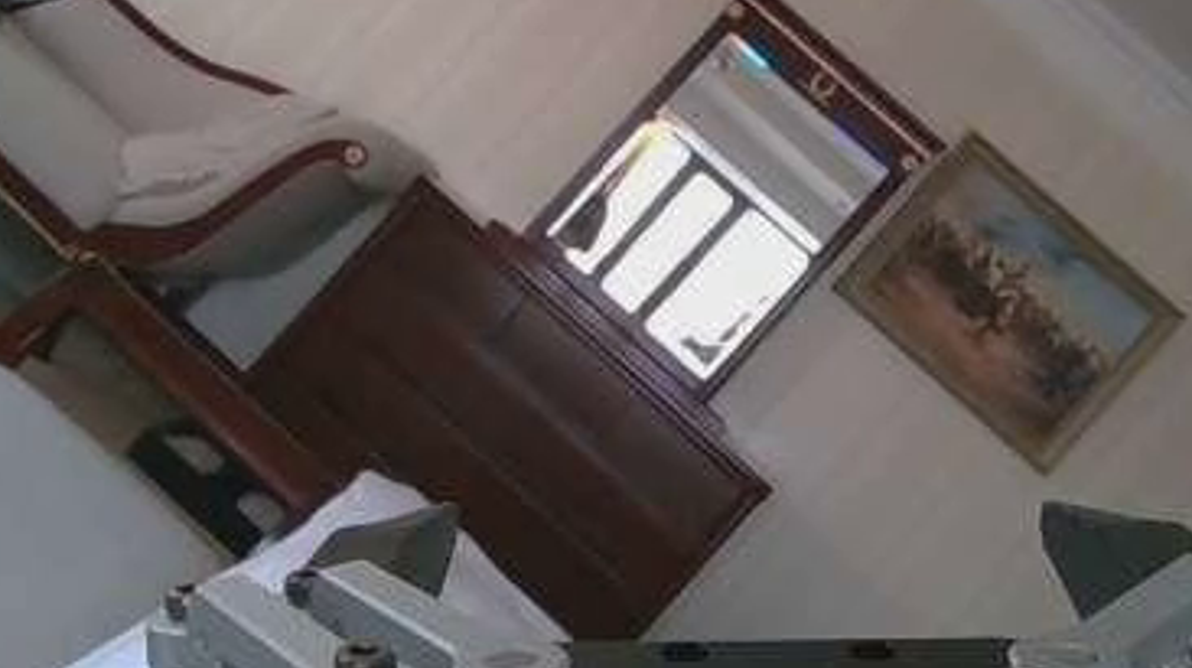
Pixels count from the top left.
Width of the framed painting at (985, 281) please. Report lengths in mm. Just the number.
814
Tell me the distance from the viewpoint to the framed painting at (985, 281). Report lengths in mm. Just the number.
3656
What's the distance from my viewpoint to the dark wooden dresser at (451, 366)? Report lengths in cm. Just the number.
317.4
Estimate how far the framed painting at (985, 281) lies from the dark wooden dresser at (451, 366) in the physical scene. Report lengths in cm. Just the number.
152.2
